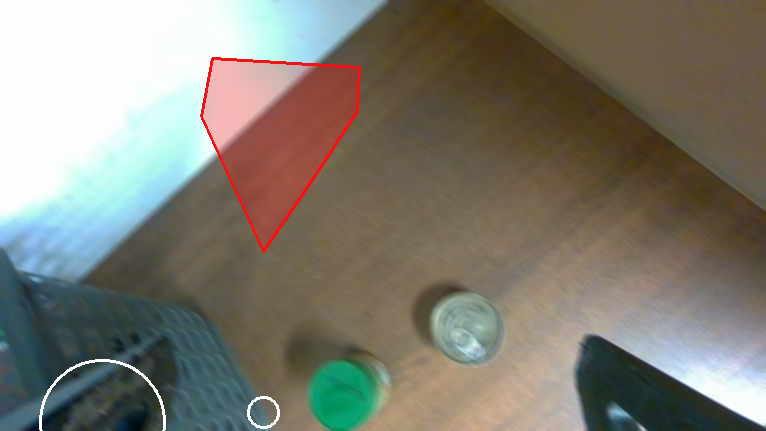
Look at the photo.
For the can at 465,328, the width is 7.5 cm.
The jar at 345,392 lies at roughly 37.9 cm from the camera.
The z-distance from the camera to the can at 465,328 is 41.6 cm.
